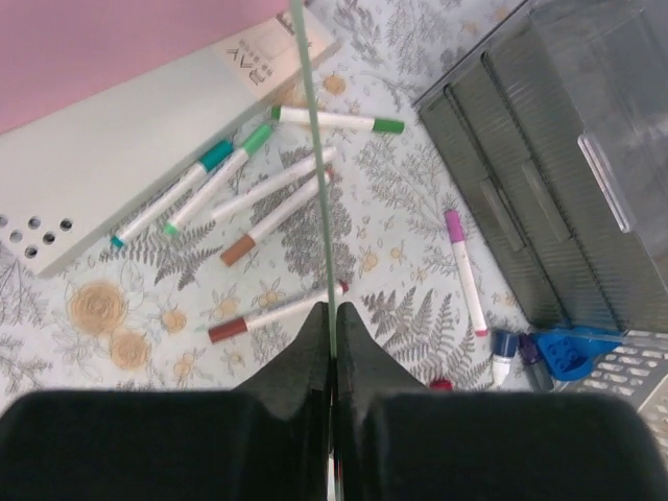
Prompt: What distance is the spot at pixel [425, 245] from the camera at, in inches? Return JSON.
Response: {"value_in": 16.8}

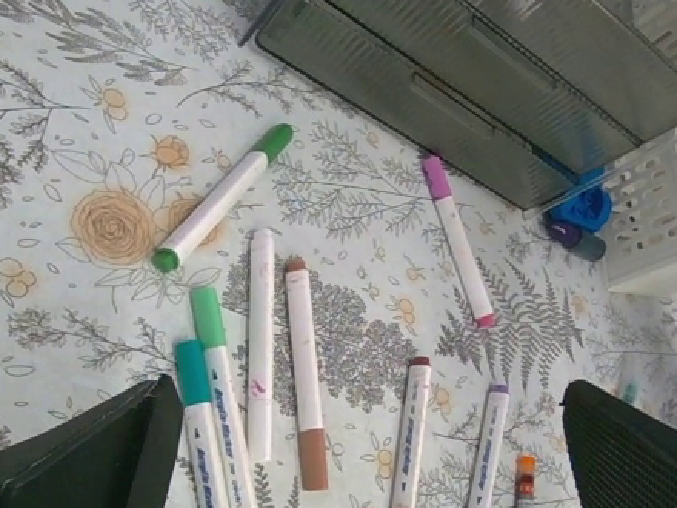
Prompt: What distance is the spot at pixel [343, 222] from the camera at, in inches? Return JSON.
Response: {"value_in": 16.1}

